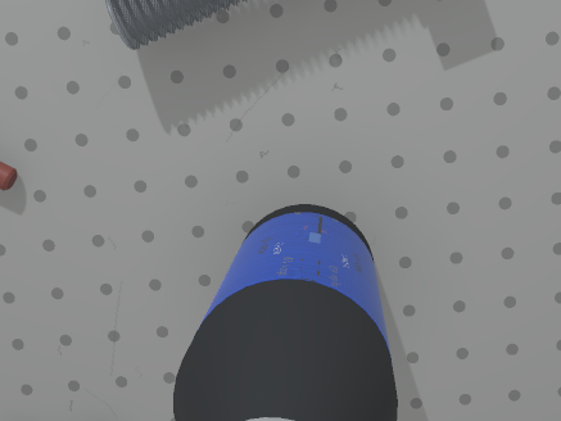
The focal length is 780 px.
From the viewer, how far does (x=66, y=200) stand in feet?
0.925

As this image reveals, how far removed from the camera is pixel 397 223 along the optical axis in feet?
0.901

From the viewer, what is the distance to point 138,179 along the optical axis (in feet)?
0.913

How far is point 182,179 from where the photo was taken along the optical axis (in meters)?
0.277

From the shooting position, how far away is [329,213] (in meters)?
0.267

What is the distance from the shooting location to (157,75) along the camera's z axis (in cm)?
27.1

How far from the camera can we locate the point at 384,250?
0.909 ft

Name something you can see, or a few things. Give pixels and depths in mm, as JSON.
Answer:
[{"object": "bottle", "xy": [286, 386], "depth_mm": 145}]

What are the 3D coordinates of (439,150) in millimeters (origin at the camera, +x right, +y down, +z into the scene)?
(55, -21, 269)

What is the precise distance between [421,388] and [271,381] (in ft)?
0.506

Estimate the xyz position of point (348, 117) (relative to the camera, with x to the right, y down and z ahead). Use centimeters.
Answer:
(2.4, -3.2, 26.9)

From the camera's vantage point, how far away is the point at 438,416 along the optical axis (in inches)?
11.33
